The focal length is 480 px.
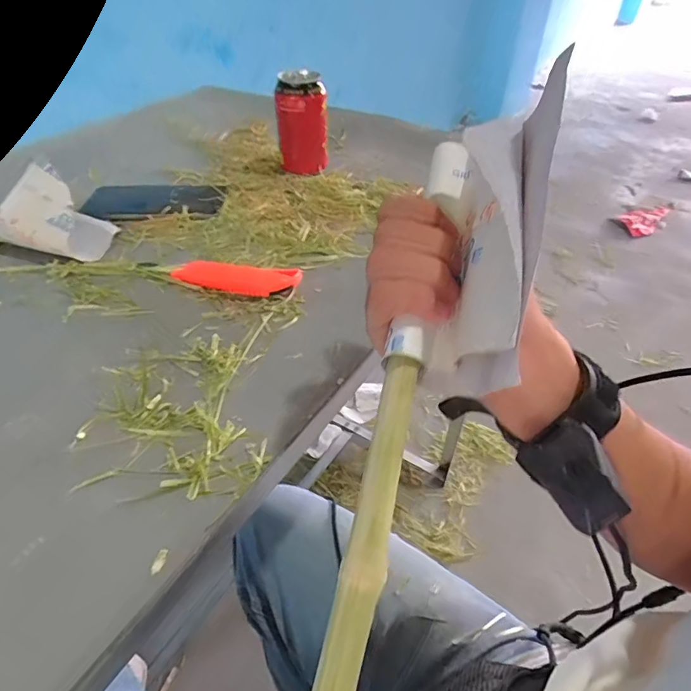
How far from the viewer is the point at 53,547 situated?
10.59 inches

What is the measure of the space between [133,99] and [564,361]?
2.10m

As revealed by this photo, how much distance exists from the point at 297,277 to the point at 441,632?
36.2 cm

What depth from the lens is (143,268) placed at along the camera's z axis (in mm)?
457

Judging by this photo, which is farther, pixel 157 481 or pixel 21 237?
pixel 21 237

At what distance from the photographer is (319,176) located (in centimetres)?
59.8

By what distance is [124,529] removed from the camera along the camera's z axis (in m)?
0.28

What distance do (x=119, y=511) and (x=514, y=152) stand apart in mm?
295

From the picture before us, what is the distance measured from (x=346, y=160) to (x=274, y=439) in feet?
1.52

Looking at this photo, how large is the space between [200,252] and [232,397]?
8.22 inches

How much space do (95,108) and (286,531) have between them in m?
1.99

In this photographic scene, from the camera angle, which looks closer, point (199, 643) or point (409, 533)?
point (199, 643)

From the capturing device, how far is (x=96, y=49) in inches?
68.63

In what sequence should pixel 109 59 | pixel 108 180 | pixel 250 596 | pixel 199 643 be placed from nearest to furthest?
pixel 250 596
pixel 108 180
pixel 199 643
pixel 109 59

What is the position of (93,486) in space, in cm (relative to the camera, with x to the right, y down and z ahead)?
(-15.5, 8.6, 29.2)

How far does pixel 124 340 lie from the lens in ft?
1.26

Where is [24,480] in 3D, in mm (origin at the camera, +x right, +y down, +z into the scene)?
(-198, 83, 292)

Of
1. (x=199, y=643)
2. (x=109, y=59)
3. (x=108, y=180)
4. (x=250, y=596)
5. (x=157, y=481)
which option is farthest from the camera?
(x=109, y=59)

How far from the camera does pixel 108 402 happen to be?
33.9 cm

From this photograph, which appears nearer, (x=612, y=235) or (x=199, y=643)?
(x=199, y=643)

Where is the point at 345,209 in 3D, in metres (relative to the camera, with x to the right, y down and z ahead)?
(0.000, -0.156, 0.546)

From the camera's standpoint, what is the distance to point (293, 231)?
1.678 ft

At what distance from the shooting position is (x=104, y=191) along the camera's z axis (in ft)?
1.83
